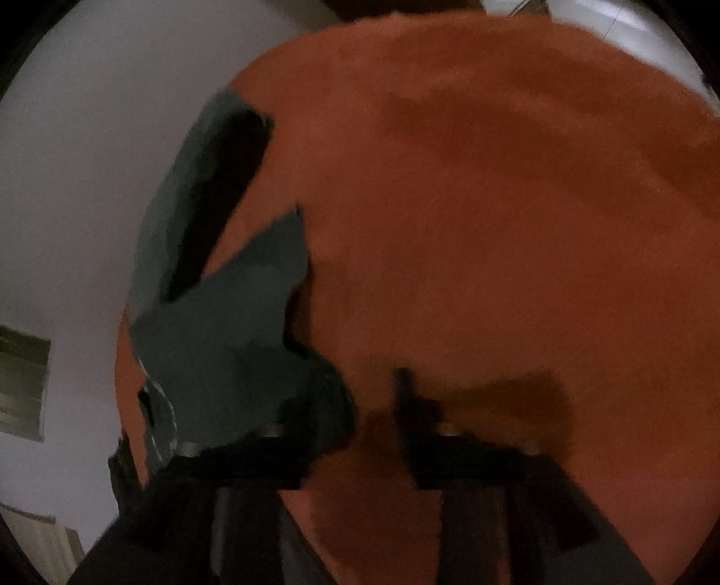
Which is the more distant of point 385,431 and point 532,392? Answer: point 385,431
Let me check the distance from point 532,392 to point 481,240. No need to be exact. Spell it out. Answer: seven centimetres
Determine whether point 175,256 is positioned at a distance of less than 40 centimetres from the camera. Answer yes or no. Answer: yes
